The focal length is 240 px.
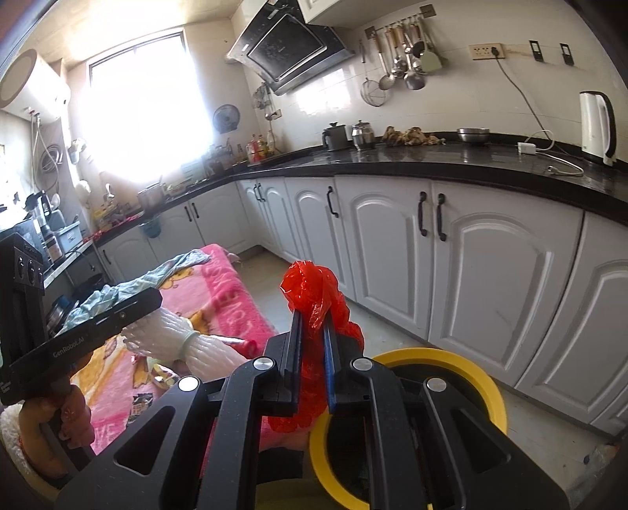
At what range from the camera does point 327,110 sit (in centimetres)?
140.0

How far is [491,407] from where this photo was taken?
0.21m

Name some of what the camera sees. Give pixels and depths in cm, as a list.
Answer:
- scrunched red plastic bag (314, 290): 11.5 cm
- yellow-rimmed bin (451, 360): 30.2 cm

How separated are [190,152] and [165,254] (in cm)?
105.3

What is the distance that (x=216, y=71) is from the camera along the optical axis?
5.956ft

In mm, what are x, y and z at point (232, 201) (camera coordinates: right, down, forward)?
(-641, -456, 1825)

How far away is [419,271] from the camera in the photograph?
69.5 centimetres

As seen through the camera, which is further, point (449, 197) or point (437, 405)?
point (449, 197)

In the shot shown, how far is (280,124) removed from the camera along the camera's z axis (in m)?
1.93

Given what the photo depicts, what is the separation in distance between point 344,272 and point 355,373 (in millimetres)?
1022

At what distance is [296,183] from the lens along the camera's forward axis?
1.07 meters

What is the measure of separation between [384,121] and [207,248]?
1087 millimetres

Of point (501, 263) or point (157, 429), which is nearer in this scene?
point (157, 429)

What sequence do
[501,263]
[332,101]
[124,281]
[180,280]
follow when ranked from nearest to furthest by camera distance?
[501,263]
[180,280]
[332,101]
[124,281]

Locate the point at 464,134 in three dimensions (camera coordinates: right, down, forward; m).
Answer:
(0.568, -0.461, 0.679)

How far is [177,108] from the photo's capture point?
5.758ft

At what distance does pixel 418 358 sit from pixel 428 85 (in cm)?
111.6

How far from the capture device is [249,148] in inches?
79.90
